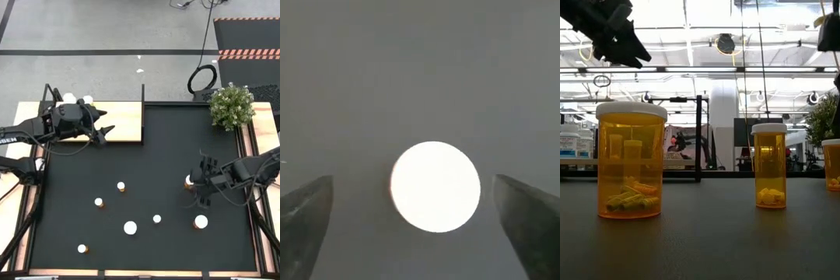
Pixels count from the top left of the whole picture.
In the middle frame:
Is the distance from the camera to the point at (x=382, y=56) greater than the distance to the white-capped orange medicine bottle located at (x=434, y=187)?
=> yes
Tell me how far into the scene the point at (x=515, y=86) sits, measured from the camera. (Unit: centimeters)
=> 22.7 cm
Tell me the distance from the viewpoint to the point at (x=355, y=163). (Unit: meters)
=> 0.190 m
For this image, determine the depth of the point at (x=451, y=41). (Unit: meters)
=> 0.224 m
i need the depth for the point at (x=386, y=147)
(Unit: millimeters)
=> 197 mm
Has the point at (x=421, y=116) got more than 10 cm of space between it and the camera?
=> yes
